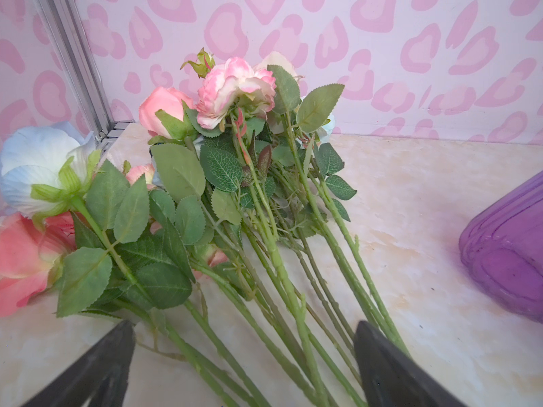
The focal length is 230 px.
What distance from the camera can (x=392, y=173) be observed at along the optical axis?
36.8cm

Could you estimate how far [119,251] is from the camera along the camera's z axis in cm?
16.9

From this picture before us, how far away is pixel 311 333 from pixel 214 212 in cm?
11.8

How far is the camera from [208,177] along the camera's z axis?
0.631 ft

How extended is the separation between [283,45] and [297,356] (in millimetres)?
400

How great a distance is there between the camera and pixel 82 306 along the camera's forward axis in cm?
13.5

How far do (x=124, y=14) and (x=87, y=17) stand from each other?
0.06m

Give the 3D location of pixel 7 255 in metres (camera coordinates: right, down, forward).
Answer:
(-0.199, 0.037, 0.148)

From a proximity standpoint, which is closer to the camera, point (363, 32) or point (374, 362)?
point (374, 362)

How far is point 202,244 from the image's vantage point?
0.18 meters

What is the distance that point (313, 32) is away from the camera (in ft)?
1.21

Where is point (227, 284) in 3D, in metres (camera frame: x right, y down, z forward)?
(-0.035, 0.059, 0.173)

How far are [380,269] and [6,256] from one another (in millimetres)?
324

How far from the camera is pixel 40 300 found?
0.17 metres

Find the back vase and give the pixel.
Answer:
[524, 253]

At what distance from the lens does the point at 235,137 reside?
0.695 ft

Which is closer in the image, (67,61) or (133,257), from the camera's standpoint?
(133,257)

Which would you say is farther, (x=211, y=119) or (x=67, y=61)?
(x=67, y=61)
